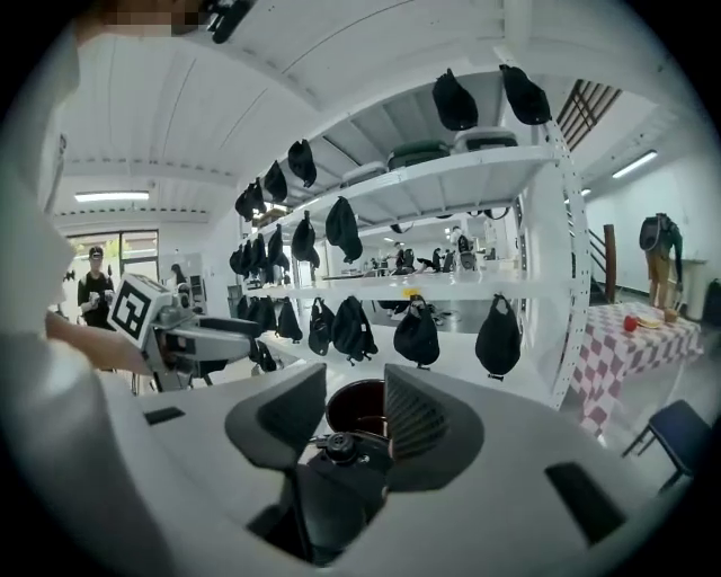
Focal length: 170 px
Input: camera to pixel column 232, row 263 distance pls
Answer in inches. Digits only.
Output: 46.3
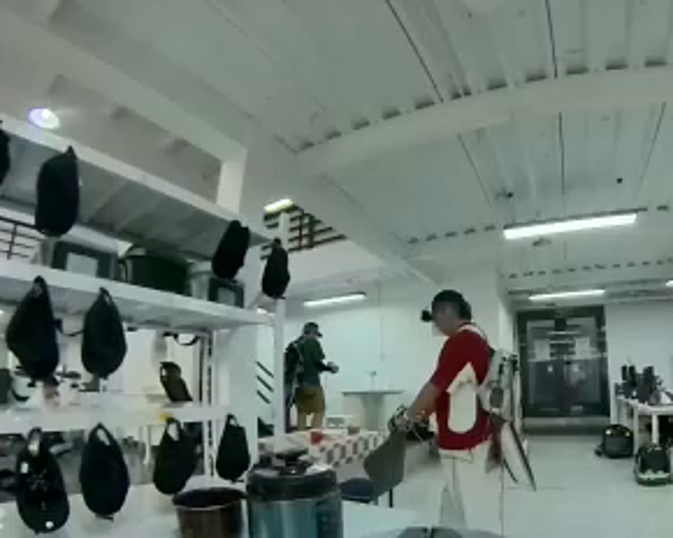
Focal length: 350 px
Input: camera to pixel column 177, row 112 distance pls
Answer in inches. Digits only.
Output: 83.3
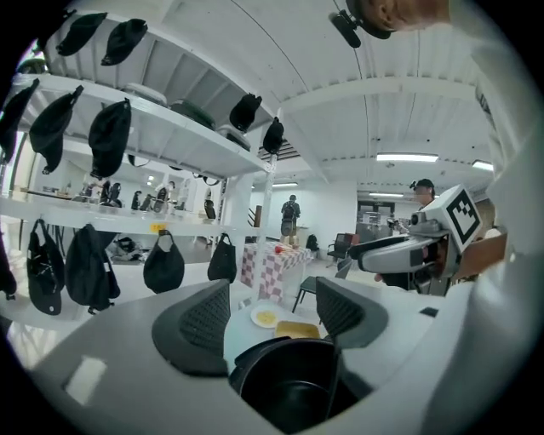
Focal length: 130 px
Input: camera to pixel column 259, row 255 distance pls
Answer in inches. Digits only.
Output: 32.6
